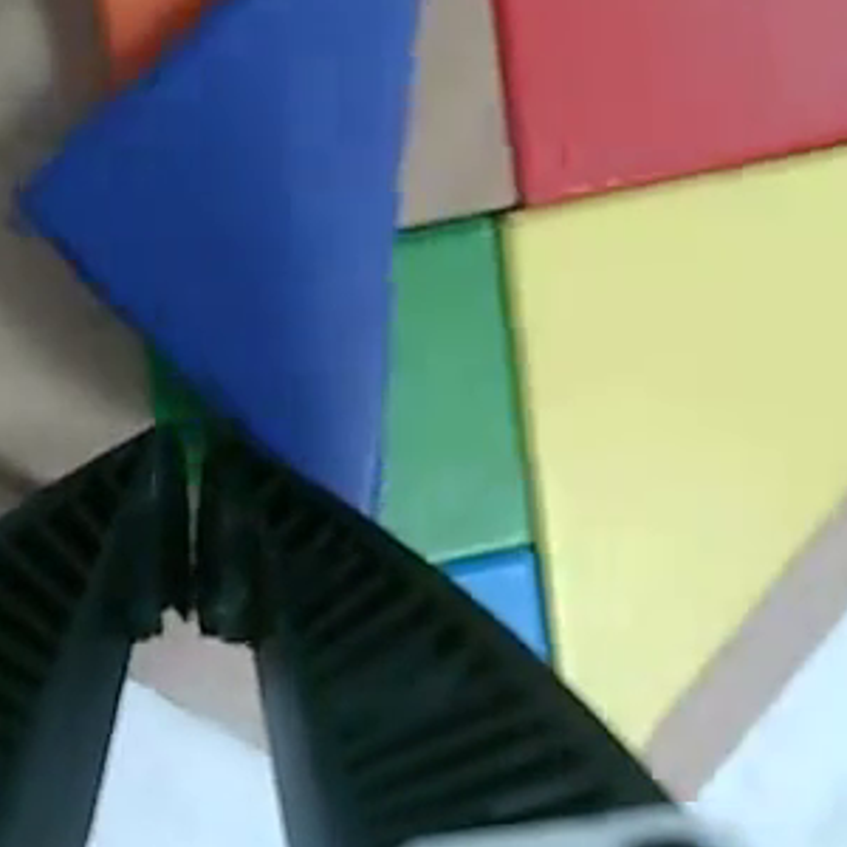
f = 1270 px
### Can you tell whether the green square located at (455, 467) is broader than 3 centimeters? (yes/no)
no

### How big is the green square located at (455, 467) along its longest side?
3.3 centimeters

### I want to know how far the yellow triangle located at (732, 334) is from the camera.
12.6 centimeters

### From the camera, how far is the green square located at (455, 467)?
12.6 centimeters

